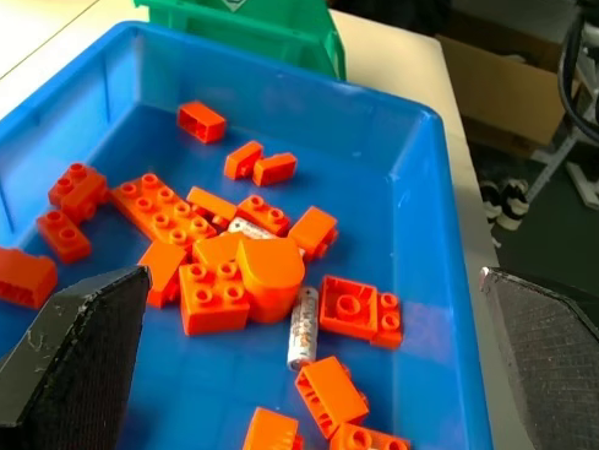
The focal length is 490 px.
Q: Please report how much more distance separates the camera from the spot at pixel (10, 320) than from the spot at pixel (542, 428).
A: In this image, the spot at pixel (10, 320) is behind the spot at pixel (542, 428) by roughly 12.9 centimetres.
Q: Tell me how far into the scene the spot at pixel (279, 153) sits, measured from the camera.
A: The depth at the spot at pixel (279, 153) is 35.9 centimetres.
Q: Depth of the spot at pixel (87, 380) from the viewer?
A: Looking through the camera, the spot at pixel (87, 380) is about 6.6 centimetres away.
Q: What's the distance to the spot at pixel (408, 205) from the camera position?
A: The distance between the lens and the spot at pixel (408, 205) is 32.1 centimetres.
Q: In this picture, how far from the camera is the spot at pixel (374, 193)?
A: Looking through the camera, the spot at pixel (374, 193) is about 35.1 centimetres away.
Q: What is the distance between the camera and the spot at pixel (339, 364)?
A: Measured from the camera, the spot at pixel (339, 364) is 22.1 centimetres away.
